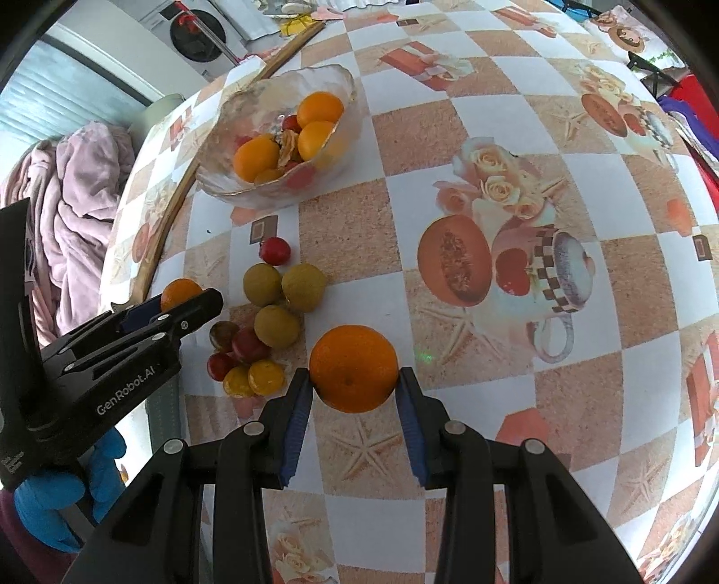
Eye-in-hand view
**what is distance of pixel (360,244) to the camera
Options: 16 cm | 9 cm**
16 cm

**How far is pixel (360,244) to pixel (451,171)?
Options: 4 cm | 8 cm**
8 cm

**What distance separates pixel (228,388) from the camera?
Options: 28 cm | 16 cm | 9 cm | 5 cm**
16 cm

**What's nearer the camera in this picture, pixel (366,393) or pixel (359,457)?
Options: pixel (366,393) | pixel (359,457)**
pixel (366,393)

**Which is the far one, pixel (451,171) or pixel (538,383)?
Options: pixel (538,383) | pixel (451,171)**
pixel (451,171)

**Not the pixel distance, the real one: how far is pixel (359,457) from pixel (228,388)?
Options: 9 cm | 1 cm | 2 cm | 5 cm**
9 cm

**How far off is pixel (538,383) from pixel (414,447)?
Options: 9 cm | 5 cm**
9 cm

